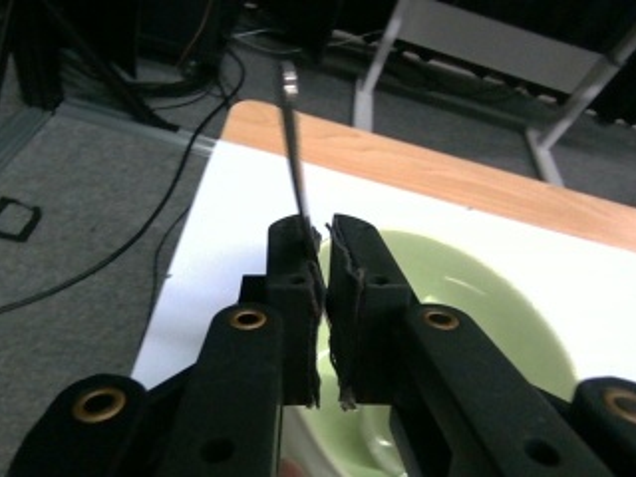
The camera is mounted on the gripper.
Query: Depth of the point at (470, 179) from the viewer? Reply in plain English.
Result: The camera is separated from the point at (470, 179) by 15.9 inches.
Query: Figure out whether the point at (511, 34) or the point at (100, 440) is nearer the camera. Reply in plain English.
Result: Of the point at (100, 440) and the point at (511, 34), nearest the camera position is the point at (100, 440).
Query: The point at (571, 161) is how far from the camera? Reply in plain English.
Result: The point at (571, 161) appears at a camera distance of 69.7 inches.
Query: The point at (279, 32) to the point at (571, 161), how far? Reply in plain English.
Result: The point at (571, 161) lies at a distance from the point at (279, 32) of about 48.8 inches.
